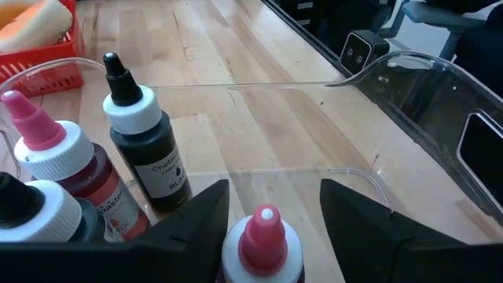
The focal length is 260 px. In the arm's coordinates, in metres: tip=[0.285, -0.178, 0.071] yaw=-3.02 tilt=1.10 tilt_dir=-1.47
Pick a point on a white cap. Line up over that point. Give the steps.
White cap: pixel (53, 164)
Where the gripper would land: (265, 255)
Offset right in the picture ≈ -0.090 m
Offset up in the picture ≈ 0.001 m
Picture right, in the arm's axes = (cos(yaw), sin(yaw)) = (cos(-3.02), sin(-3.02)) = (-0.993, -0.121)
Picture up, in the arm's axes = (-sin(yaw), cos(yaw)) = (0.121, -0.993)
Move = offset right · picture right + offset up · picture up = -0.090 · (-0.993, -0.121) + 0.001 · (0.121, -0.993) = (0.089, 0.010) m
New position = tip + move = (0.285, -0.178) + (0.089, 0.010) = (0.374, -0.168) m
Distance to move = √(0.089² + 0.010²) = 0.090 m
Already lined up (within 0.02 m)? 0.090 ≥ 0.02, so no
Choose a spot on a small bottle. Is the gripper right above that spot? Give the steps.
Small bottle: pixel (262, 247)
Where the gripper would land: (265, 255)
Offset right in the picture ≈ -0.008 m
Offset up in the picture ≈ -0.033 m, ignoring height (the point only appears above the landing spot because of the viewpoint)
Picture right, in the arm's axes = (cos(yaw), sin(yaw)) = (cos(-3.02), sin(-3.02)) = (-0.993, -0.121)
Picture up, in the arm's axes = (-sin(yaw), cos(yaw)) = (0.121, -0.993)
Move = offset right · picture right + offset up · picture up = -0.008 · (-0.993, -0.121) + (-0.033) · (0.121, -0.993) = (0.004, 0.034) m
New position = tip + move = (0.285, -0.178) + (0.004, 0.034) = (0.289, -0.144) m
Distance to move = √(0.004² + 0.034²) = 0.034 m
Lined up (within 0.02 m)? 0.034 ≥ 0.02, so no
